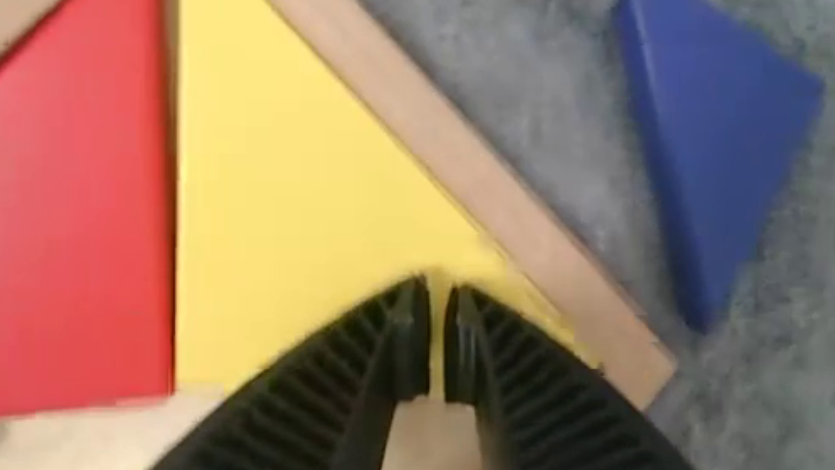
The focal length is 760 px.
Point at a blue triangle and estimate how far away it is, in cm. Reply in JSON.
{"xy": [712, 130], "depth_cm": 13.1}
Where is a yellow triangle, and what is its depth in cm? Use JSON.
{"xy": [307, 181], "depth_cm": 12.1}
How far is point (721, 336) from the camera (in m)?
0.145
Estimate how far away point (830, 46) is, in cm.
14.4
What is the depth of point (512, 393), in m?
0.102
